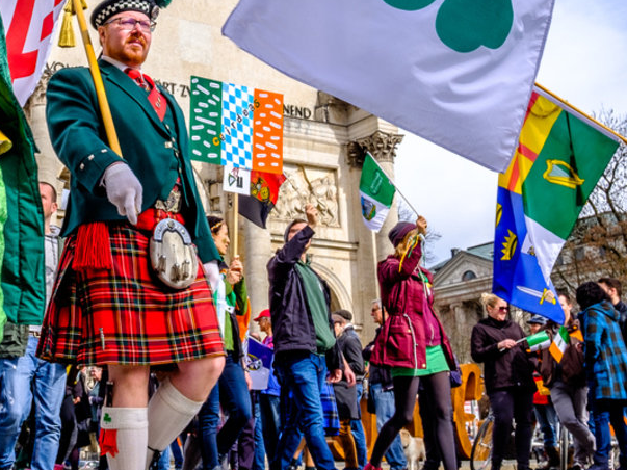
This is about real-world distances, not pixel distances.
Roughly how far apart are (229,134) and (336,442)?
5360mm

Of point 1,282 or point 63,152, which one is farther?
point 63,152

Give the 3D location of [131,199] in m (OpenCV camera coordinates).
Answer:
(-0.62, -0.12, 3.72)

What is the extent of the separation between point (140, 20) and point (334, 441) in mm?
10724

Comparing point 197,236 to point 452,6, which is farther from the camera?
point 197,236

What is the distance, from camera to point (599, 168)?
9.53 meters

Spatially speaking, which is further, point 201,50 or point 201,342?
point 201,50

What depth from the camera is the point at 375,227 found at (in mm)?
13778

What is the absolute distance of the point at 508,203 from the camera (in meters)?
9.96

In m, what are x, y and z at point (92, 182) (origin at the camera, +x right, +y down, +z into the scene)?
(-0.79, -0.19, 3.91)

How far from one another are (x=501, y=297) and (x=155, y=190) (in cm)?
664

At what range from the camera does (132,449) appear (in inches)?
161

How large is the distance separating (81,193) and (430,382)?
4778 mm

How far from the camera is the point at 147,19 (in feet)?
14.7

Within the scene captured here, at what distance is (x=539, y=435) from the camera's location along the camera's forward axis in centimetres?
1961

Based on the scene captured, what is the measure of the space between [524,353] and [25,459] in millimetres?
5646

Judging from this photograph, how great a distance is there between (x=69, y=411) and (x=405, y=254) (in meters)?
5.17

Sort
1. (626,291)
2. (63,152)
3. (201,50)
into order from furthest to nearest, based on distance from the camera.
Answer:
1. (626,291)
2. (201,50)
3. (63,152)

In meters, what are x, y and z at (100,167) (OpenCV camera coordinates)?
(-0.75, -0.24, 3.86)

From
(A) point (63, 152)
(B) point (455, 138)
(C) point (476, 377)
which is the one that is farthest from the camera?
(C) point (476, 377)

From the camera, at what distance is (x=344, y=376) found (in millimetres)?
11908

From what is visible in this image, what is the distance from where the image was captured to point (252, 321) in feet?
42.4

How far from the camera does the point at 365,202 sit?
42.2ft
